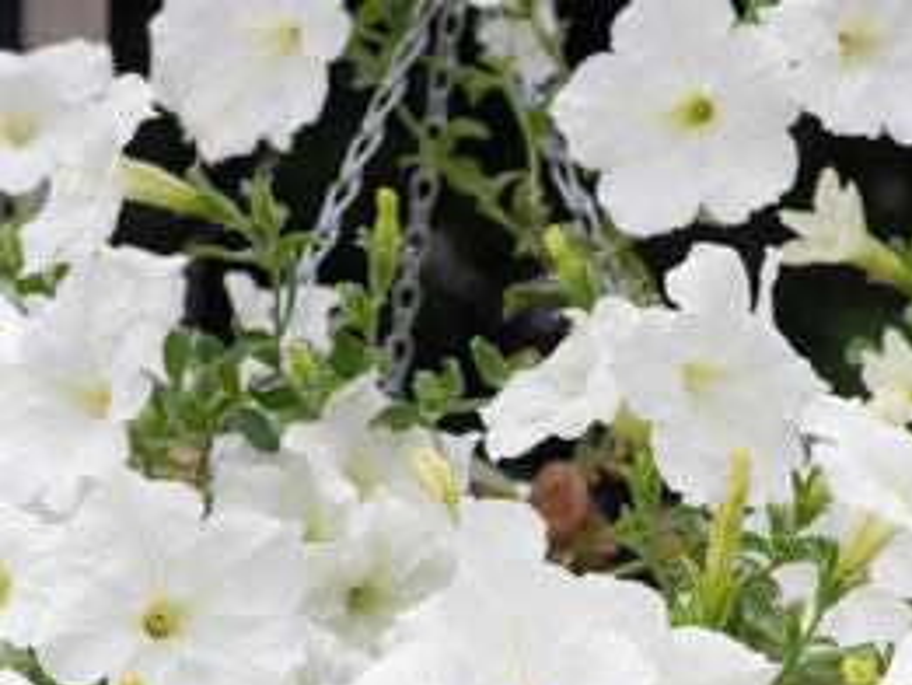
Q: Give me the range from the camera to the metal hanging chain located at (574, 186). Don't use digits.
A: one thousand one hundred thirteen millimetres
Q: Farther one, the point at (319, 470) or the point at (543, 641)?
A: the point at (319, 470)
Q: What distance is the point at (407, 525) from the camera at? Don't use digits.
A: one thousand twenty-two millimetres
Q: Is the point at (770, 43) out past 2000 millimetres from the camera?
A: no
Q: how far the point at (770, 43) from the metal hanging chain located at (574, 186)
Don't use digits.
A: ninety-six millimetres
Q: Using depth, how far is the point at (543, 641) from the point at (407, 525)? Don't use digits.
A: one hundred sixty-one millimetres
